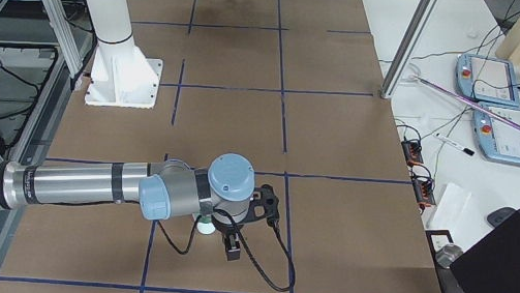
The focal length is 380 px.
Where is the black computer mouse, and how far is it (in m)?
(497, 216), 1.225 m
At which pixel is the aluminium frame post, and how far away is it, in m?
(421, 27), 1.184 m
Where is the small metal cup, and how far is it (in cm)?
(447, 255), 108.8 cm
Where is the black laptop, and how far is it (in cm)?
(501, 280), 84.1 cm
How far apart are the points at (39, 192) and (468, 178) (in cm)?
138.7
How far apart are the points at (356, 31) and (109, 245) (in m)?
1.40
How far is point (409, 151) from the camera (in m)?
1.38
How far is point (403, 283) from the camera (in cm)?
103.2
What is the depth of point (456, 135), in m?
1.47
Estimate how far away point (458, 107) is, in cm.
156.8
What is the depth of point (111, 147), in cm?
130.3
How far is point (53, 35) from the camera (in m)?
1.30
